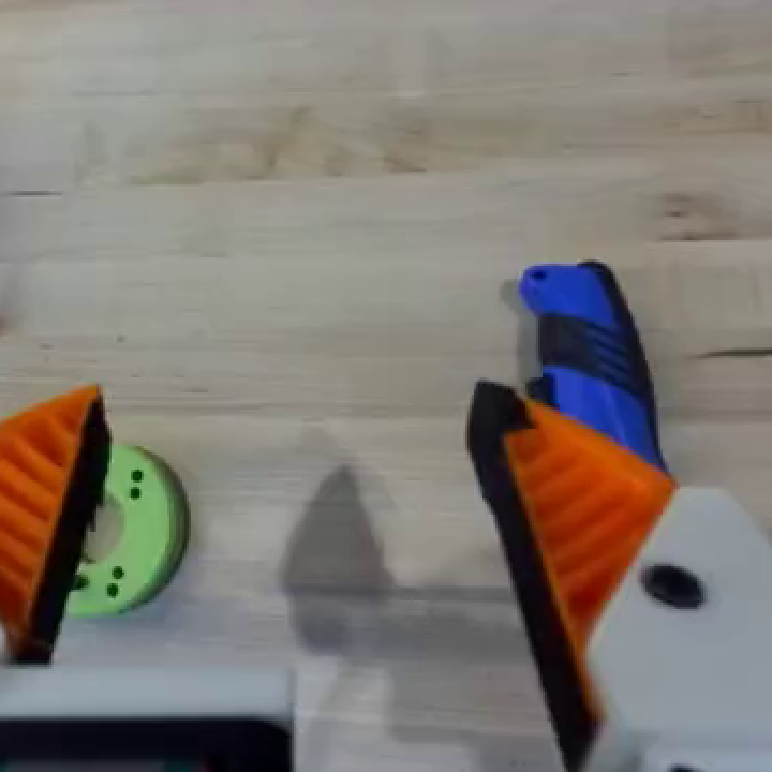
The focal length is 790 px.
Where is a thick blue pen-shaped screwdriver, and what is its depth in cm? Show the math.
Pixel: (590, 352)
Edges: (535, 376), (643, 360)
Span in pixels = sqrt((643 - 535)**2 + (376 - 360)**2) = 109 px
Real span ~ 4.7 cm
Distance from the camera = focal length * real span / span in pixels = 790 * 4.7 / 109 = 34.1 cm
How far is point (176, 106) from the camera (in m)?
0.470
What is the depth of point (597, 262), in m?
0.368
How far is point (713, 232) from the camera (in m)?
0.391
